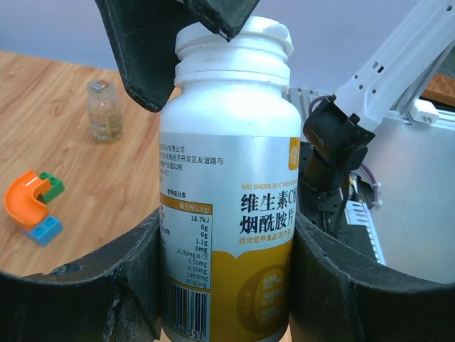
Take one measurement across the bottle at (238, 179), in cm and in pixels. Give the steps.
Real span ~ 4.5 cm
Opposite edges: (160, 179), (296, 179)
Span in pixels = 296 - 160 = 136 px
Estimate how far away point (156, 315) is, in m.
0.108
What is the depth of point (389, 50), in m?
0.371
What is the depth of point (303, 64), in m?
0.704
